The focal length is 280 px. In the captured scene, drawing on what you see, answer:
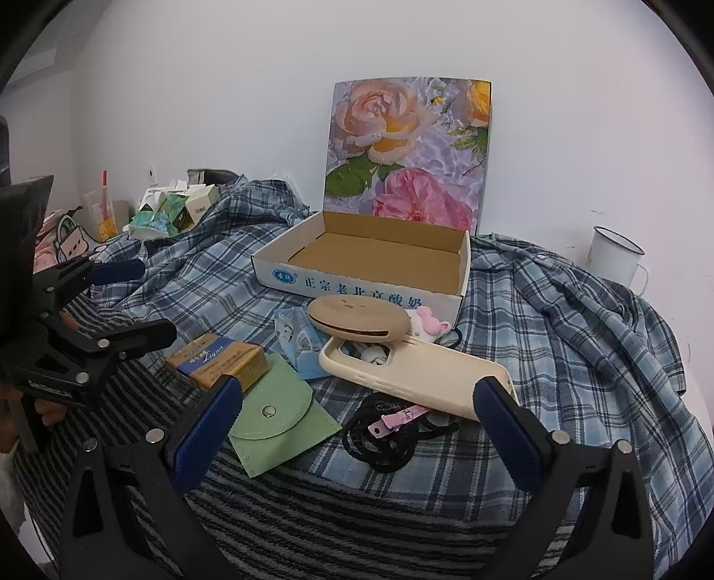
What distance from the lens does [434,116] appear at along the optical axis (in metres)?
0.368

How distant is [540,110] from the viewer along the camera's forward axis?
31.1cm

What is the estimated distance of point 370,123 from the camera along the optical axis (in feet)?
1.387

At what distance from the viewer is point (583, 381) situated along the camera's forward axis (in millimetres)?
183

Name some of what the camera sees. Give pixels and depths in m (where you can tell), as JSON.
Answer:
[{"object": "cream phone case", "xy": [414, 370], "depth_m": 0.186}, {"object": "black cord", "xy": [393, 437]}, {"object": "beige soft pouch", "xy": [357, 319], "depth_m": 0.195}, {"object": "open cardboard box", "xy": [379, 258], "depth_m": 0.376}, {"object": "green snap pouch", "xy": [277, 422], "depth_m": 0.164}, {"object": "blue tissue pack", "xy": [294, 343], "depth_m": 0.215}]

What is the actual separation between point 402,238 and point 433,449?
32.0 centimetres

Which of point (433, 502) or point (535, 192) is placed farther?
point (535, 192)

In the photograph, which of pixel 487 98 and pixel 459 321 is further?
pixel 487 98

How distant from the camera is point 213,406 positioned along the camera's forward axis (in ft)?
0.261

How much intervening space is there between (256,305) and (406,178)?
32.0 cm

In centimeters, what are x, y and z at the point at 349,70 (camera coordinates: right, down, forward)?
(-1.4, -44.9, 40.4)

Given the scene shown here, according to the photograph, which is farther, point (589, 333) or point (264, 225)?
point (264, 225)

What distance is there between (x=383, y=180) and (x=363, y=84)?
0.666ft

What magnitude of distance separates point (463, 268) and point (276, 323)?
0.219 metres

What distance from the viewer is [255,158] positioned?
589 millimetres

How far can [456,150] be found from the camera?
0.374 m

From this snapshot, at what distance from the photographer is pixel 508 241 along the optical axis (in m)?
0.397

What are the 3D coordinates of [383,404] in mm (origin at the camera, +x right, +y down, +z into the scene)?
(16, 63, 154)
